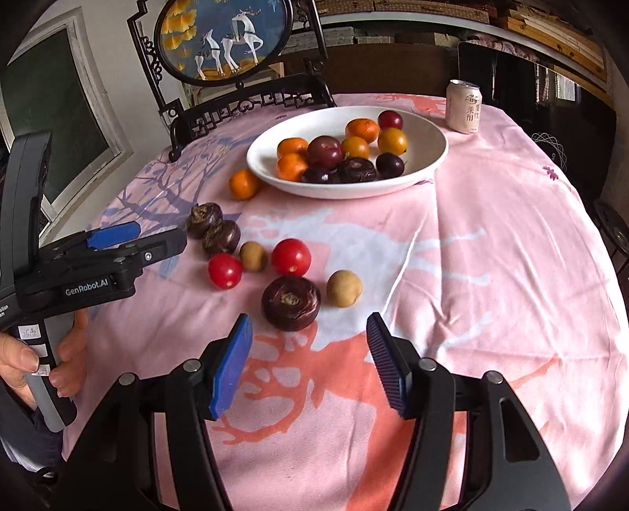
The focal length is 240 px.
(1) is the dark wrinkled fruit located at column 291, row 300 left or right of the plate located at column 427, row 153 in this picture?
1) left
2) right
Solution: 1
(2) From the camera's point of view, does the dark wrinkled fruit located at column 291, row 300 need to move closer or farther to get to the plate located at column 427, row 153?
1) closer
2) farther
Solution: 2
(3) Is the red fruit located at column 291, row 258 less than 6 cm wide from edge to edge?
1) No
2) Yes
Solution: 2
